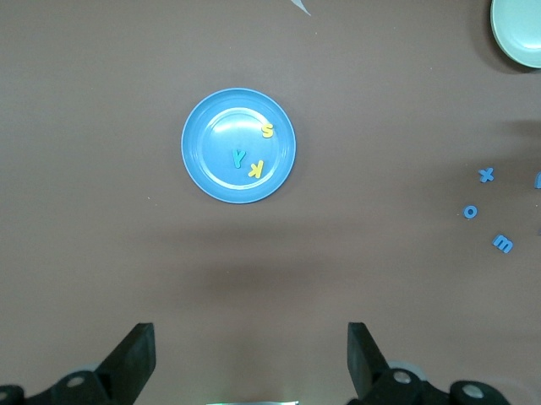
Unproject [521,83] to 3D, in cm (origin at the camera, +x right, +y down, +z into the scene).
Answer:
(44.9, -22.3, 58.8)

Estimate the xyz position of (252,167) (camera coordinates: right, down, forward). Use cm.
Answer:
(-3.7, -7.0, 59.0)

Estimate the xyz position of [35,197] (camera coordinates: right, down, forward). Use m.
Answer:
(-0.434, -0.015, 0.594)

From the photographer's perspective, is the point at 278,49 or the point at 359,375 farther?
the point at 278,49

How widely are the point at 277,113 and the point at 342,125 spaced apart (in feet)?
0.40

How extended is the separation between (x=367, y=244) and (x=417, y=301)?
0.16 meters

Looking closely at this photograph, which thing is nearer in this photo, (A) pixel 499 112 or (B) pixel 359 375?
(B) pixel 359 375

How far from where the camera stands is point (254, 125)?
579mm

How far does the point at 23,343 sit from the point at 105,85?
529 mm

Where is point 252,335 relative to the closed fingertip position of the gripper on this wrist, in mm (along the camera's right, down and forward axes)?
(-31, 198, 492)

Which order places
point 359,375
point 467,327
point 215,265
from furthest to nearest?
point 467,327, point 215,265, point 359,375

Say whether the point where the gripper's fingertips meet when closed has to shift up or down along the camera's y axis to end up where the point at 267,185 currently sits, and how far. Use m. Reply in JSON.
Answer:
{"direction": "up", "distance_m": 0.100}

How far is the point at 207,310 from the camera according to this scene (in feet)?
2.11

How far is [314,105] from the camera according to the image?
0.58 m

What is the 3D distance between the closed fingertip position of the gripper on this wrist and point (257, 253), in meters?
0.46

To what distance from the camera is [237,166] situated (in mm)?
588

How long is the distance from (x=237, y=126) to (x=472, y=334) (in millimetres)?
633

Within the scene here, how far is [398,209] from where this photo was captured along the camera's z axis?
622mm

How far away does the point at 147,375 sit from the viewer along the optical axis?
0.460ft

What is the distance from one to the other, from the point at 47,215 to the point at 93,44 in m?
0.32

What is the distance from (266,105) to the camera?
1.855 ft

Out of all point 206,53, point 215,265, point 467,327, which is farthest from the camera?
point 467,327

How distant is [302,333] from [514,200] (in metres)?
0.49

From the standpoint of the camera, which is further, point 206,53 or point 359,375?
point 206,53

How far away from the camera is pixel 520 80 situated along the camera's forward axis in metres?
0.59

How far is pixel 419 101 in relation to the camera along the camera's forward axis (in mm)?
588

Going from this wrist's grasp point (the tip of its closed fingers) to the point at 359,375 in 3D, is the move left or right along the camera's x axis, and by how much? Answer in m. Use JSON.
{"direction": "right", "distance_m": 0.045}
